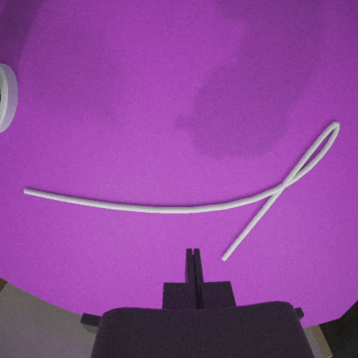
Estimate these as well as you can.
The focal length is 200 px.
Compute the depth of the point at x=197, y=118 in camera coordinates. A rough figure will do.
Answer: 17 centimetres
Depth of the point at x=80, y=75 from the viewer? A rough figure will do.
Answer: 16 centimetres
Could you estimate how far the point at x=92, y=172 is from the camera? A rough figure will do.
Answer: 19 centimetres
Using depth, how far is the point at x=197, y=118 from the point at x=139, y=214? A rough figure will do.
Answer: 12 centimetres
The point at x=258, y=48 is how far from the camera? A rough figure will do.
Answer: 15 centimetres
